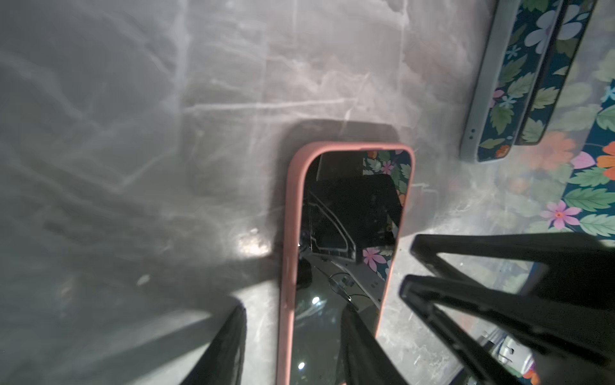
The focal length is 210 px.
Need the left-right offset of the pink phone case @ (315,149) wrt the fingertips. Roughly is fine.
Answer:
right by 9 mm
Along the approach axis, how far is the pink phone case @ (315,149) ahead of the jaws? Roughly is fine.
Answer:
approximately 21 mm
Homework: in the wrist camera image, how far above or below the gripper axis is the pink phone case @ (315,149)? Roughly is fine.
Answer:
up by 65 mm
